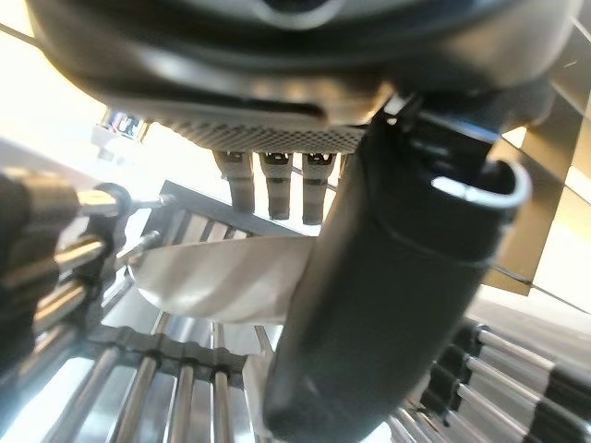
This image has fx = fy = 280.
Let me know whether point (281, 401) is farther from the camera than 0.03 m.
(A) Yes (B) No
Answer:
(A)
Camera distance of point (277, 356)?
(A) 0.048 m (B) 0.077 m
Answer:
(B)
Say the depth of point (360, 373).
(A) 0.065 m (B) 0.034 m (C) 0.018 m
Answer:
(A)
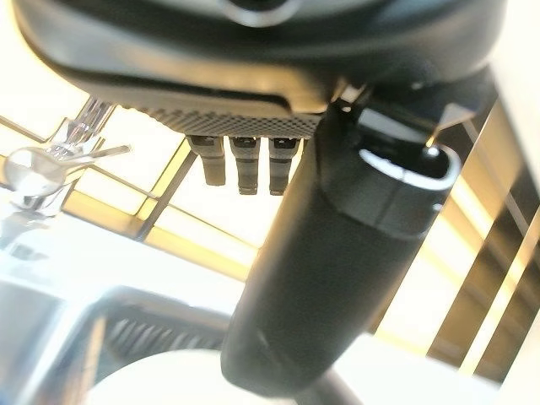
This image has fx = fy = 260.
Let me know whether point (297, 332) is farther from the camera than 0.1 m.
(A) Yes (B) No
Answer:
(B)
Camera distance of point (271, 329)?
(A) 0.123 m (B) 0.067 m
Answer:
(B)
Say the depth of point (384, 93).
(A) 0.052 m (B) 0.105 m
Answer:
(A)
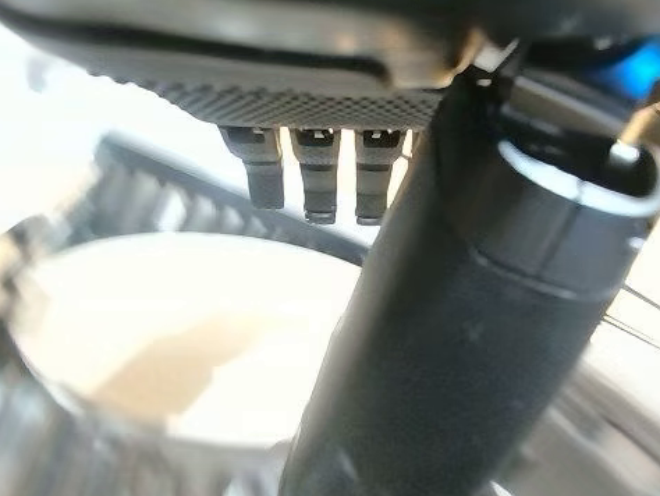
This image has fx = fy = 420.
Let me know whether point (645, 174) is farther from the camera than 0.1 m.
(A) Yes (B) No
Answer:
(B)
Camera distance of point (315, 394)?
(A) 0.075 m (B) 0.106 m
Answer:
(A)
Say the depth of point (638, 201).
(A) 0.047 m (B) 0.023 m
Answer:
(A)
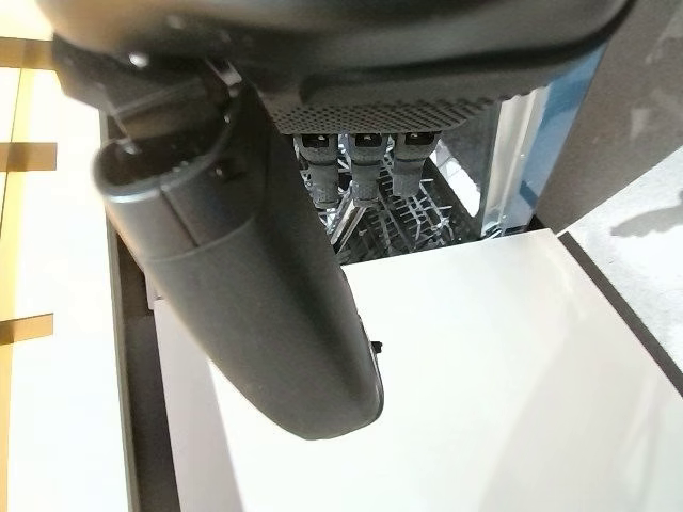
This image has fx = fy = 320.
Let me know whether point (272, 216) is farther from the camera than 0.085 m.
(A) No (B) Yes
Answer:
(A)
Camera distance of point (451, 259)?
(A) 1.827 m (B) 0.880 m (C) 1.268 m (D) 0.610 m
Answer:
(D)
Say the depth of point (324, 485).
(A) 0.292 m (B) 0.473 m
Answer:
(A)
